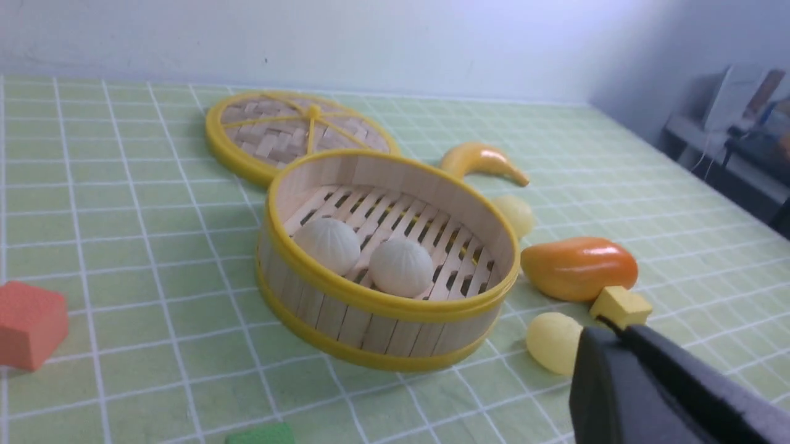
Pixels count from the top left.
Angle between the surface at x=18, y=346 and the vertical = 2 degrees
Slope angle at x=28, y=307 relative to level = 2 degrees
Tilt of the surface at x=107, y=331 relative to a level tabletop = 0 degrees
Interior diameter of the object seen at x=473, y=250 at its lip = 20.4 cm
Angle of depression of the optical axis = 32 degrees
